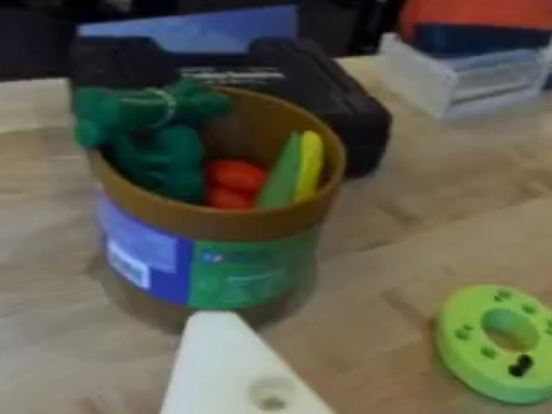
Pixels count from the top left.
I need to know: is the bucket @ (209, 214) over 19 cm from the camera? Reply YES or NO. YES.
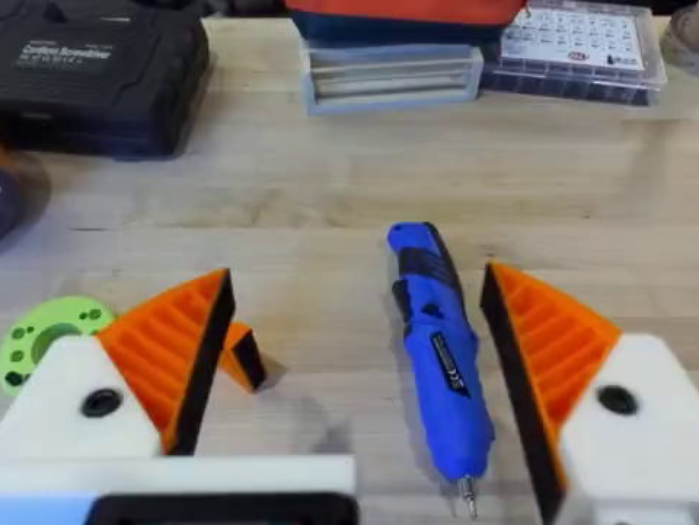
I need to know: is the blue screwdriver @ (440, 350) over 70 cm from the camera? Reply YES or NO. NO.
